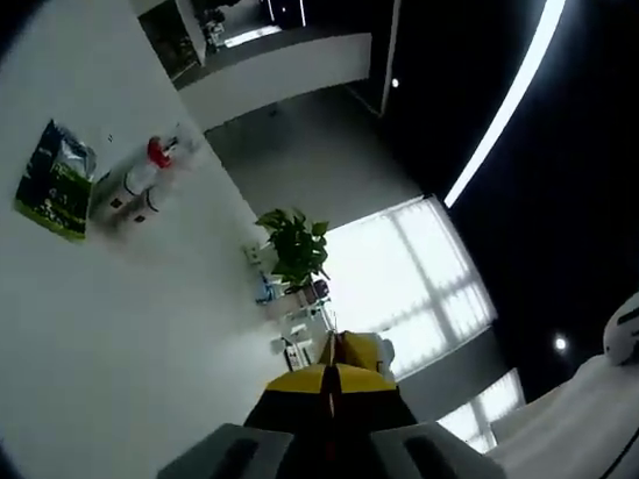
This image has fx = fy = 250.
In this photo, of point (247, 348) and point (276, 300), the one closer to the camera is point (247, 348).
Seen from the camera, point (370, 227) lies at a depth of 264 cm.
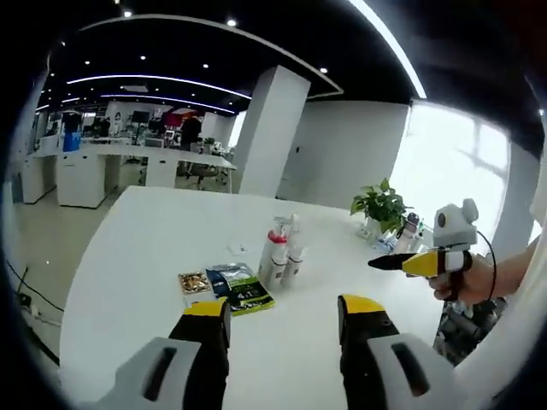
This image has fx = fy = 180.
In this photo, of point (152, 164) and point (295, 183), the one closer to the camera is point (152, 164).
Seen from the camera, point (225, 104) lies at a depth of 509 cm.
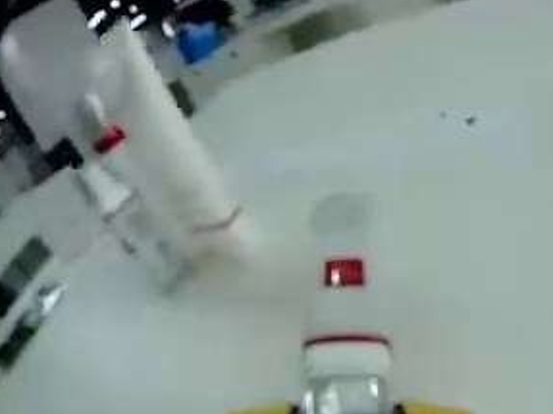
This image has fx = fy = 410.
In this photo, of point (95, 101) and point (409, 106), the one closer to the camera is point (95, 101).
Seen from the camera, point (162, 29) lies at a depth of 495 cm.
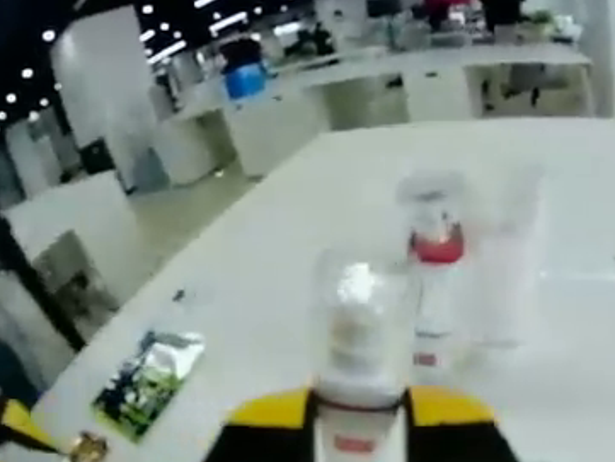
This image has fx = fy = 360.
In this photo, of point (578, 450) and point (92, 12), the one closer to the camera is point (578, 450).
Seen from the camera, point (70, 145) lies at a depth of 415 cm.
